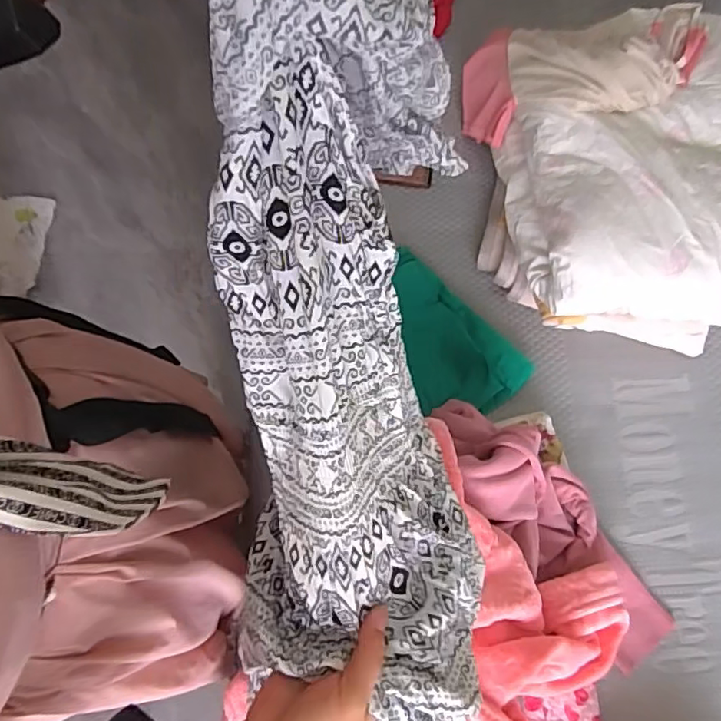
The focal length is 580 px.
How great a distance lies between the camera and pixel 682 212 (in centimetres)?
71.0

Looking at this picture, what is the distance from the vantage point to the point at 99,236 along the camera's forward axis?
1.537 meters

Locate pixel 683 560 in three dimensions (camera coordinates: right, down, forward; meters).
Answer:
(0.434, 0.269, 0.739)

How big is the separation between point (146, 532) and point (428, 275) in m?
0.586

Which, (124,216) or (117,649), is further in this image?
(124,216)

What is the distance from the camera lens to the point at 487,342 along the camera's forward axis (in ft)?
2.666

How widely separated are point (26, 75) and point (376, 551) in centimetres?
191.5

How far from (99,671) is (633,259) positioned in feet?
2.264

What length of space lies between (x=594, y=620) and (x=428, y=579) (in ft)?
1.145

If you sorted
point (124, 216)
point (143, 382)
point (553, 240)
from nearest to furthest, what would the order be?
1. point (143, 382)
2. point (553, 240)
3. point (124, 216)

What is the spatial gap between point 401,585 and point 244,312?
0.223m

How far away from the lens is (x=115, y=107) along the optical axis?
5.570 feet

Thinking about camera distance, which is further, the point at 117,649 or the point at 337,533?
the point at 117,649

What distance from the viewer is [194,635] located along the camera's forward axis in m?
0.557

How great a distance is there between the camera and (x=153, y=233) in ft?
5.003

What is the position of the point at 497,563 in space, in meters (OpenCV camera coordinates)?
(0.146, 0.215, 0.592)

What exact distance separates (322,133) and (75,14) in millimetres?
1832

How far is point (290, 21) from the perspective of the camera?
0.301m

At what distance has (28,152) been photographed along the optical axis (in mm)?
1674

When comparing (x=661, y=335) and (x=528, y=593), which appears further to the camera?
(x=661, y=335)

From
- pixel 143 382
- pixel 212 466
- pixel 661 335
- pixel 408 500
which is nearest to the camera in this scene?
pixel 408 500

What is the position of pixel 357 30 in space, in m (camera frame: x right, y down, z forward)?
(-0.001, -0.170, 0.304)

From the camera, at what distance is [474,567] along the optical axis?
500mm
